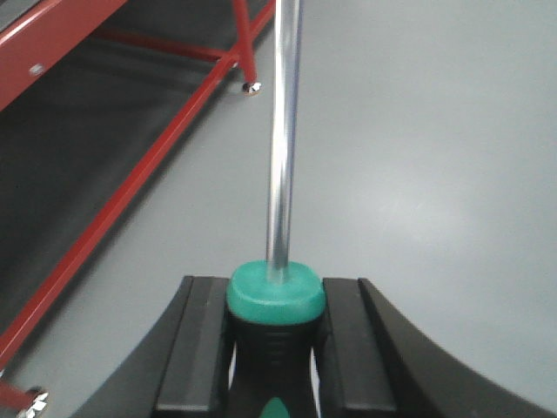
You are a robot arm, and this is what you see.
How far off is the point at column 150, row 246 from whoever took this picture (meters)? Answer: The z-distance from the camera to the point at column 150, row 246 is 1.37 meters.
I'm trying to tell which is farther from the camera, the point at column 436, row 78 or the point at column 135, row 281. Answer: Checking the point at column 436, row 78 against the point at column 135, row 281, the farther from the camera turns out to be the point at column 436, row 78.
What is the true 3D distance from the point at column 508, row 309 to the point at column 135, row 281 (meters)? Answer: The straight-line distance between the point at column 508, row 309 and the point at column 135, row 281 is 1.06 meters.
